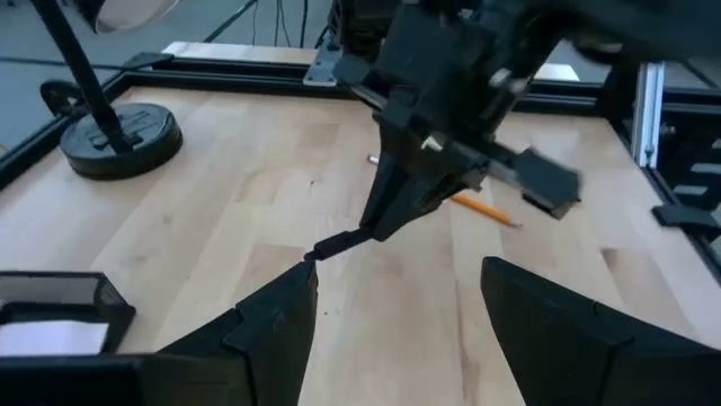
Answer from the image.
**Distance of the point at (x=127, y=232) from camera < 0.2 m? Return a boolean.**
False

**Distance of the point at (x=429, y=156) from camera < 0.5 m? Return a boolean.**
True

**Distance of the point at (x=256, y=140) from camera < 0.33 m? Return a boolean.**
False

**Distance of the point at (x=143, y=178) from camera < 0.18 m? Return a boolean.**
False

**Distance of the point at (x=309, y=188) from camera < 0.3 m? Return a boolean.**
False

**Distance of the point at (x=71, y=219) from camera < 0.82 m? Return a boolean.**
True

